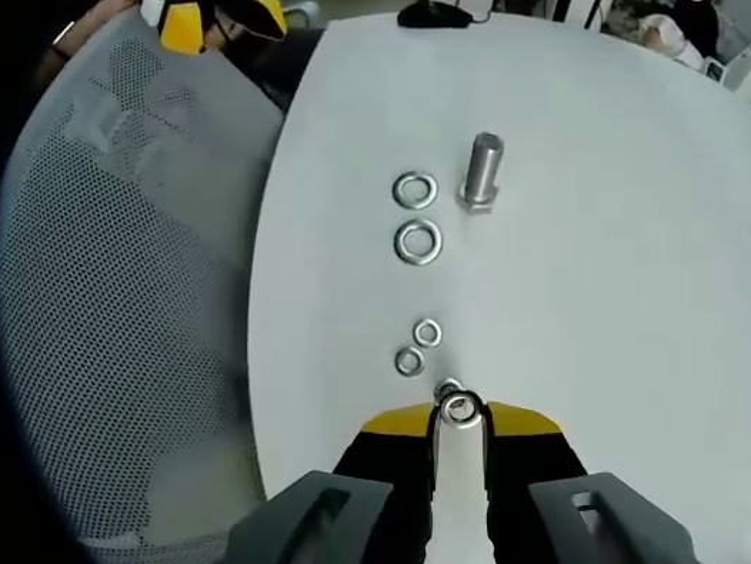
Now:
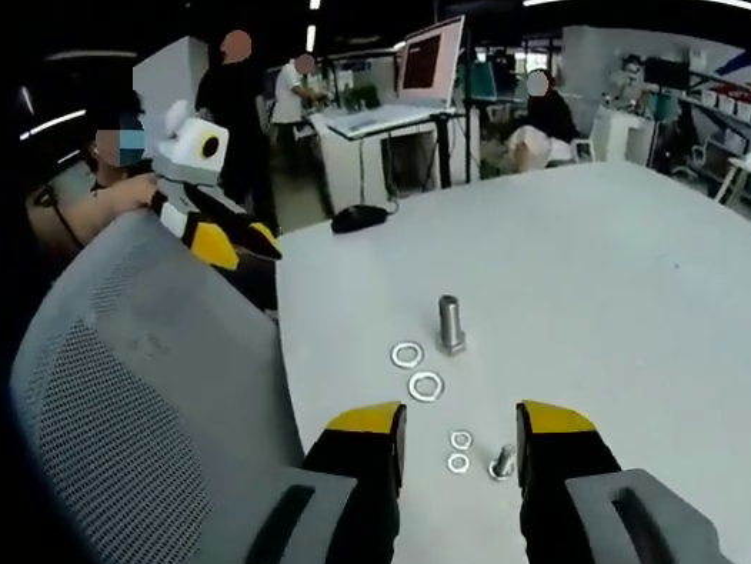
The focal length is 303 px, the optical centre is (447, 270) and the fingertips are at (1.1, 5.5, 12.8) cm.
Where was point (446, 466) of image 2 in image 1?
[395, 359]
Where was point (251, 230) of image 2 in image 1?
[256, 5]
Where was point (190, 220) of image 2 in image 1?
[166, 4]
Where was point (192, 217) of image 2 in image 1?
[168, 1]
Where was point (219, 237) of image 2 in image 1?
[192, 19]
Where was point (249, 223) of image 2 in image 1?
out of view
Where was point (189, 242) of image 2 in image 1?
[161, 29]
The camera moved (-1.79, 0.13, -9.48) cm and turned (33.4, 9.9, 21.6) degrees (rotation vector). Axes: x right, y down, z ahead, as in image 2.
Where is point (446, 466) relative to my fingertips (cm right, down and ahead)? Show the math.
Match in image 1: (395, 359)
Lens distortion: too large to triangulate
Depth ≈ 21.4 cm
Right of the camera ≈ -0.1 cm
Down from the camera ≈ 16.3 cm
Offset = (right, down, depth) − fingertips = (-0.1, 16.3, 21.4) − (1.1, 5.5, 12.8) = (-1.2, 10.8, 8.6) cm
If I closed now, would that point be between the fingertips? no
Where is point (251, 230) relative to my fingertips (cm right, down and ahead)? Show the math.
Match in image 1: (256, 5)
Lens distortion: too large to triangulate
Depth ≈ 25.3 cm
Right of the camera ≈ -19.4 cm
Down from the camera ≈ -4.0 cm
Offset = (right, down, depth) − fingertips = (-19.4, -4.0, 25.3) − (1.1, 5.5, 12.8) = (-20.5, -9.5, 12.5) cm
If I closed now, would that point be between the fingertips? no
